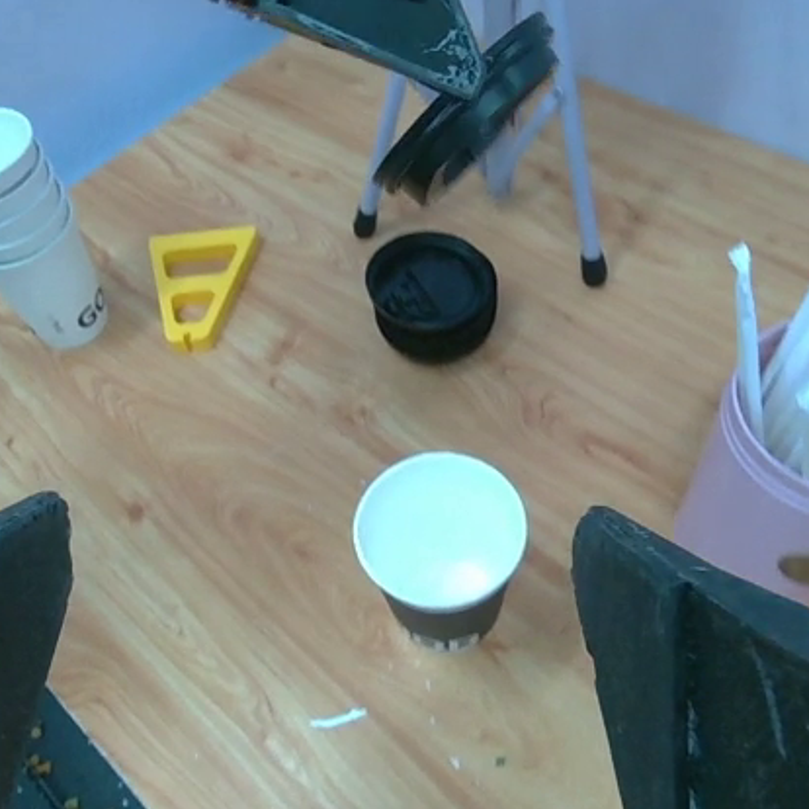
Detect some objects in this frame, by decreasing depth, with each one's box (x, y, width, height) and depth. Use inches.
1. yellow triangular plastic part: [149, 227, 111, 125], 27.5 in
2. white paper cup: [352, 451, 176, 200], 18.5 in
3. white wrapped straw: [729, 244, 35, 200], 14.7 in

